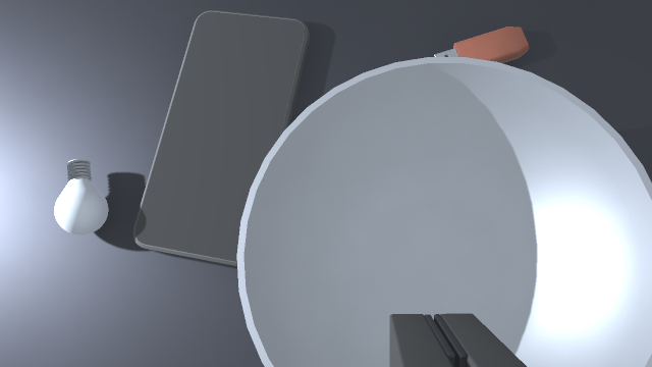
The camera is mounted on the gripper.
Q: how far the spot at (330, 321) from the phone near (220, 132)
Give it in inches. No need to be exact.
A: about 5 inches
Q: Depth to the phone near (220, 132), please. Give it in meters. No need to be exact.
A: about 0.30 meters
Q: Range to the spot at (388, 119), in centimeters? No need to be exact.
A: about 27 centimeters
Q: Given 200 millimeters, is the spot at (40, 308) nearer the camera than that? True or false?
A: false
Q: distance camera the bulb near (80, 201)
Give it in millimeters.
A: about 283 millimeters
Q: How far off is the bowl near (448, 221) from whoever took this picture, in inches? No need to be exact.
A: about 11 inches
